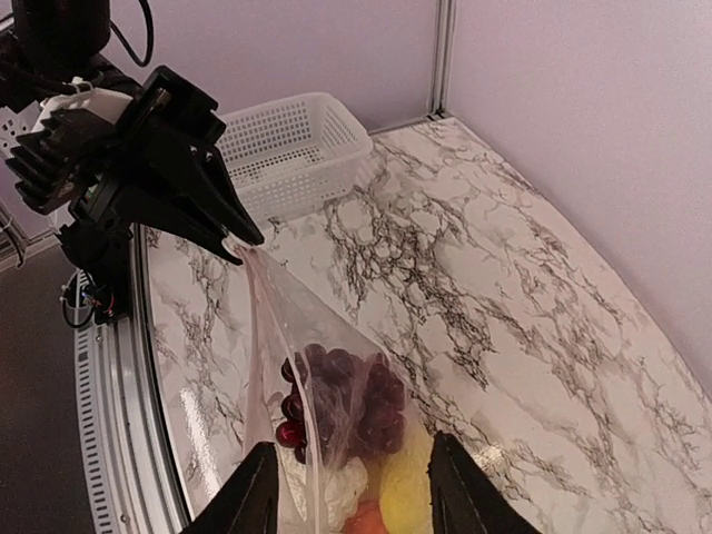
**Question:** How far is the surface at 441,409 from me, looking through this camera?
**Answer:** 42.7 cm

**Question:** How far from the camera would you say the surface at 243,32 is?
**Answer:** 58.8 cm

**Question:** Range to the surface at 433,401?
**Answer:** 43.5 cm

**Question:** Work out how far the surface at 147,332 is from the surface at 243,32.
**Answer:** 53.3 cm

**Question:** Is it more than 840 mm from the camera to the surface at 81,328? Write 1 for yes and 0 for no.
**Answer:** 0

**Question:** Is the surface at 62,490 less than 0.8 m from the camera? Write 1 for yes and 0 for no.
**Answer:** 1

